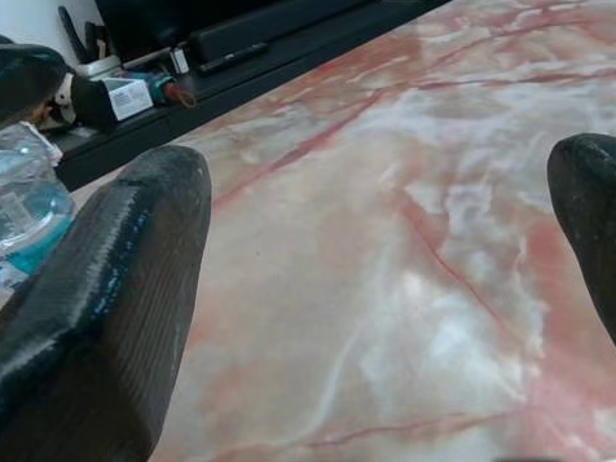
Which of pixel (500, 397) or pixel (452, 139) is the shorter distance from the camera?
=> Pixel (500, 397)
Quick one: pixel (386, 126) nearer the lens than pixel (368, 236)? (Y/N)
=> N
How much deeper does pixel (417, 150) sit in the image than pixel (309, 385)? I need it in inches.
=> 5.4 inches
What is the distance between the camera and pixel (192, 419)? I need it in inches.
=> 7.6 inches
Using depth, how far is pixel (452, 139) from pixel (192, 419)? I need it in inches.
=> 9.1 inches
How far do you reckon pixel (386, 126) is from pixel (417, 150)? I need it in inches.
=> 2.2 inches
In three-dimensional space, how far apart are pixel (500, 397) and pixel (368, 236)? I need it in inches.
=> 4.4 inches
